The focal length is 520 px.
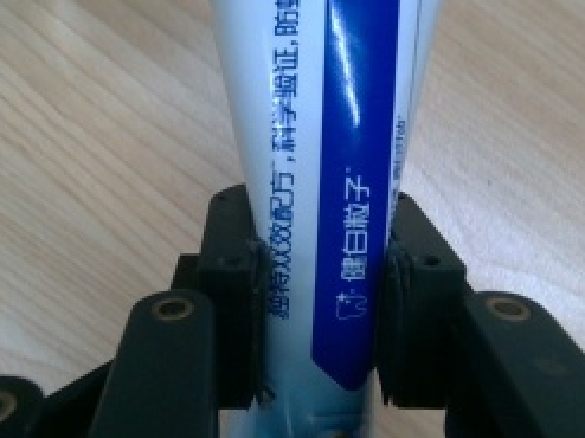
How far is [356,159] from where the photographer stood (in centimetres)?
7.6

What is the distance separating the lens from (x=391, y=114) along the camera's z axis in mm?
75

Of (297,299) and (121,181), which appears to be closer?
(297,299)

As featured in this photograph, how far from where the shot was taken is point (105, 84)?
0.178 metres

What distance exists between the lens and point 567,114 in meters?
0.172

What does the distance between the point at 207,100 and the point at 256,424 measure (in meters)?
0.118

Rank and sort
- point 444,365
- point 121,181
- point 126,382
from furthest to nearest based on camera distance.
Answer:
point 121,181
point 444,365
point 126,382

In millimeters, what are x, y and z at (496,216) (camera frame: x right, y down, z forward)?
(65, -1, 169)

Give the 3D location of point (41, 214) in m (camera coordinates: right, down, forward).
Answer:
(-0.087, -0.002, 0.173)

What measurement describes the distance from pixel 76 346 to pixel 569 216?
0.540 feet

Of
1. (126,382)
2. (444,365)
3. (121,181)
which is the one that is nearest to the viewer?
(126,382)

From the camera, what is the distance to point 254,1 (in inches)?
2.81

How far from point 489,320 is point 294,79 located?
43 millimetres

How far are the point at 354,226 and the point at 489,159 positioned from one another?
109 millimetres

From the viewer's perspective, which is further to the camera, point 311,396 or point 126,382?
point 311,396

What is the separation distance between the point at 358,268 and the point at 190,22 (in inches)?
5.30

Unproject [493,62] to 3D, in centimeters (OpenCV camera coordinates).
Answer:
(6.8, -5.3, 17.5)

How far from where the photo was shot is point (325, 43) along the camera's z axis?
7.2 cm

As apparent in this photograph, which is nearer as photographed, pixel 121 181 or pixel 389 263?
pixel 389 263

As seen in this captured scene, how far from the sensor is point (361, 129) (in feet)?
0.247

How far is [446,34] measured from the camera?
0.581 ft

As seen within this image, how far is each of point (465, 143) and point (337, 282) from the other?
0.358 feet

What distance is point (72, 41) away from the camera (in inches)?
7.12
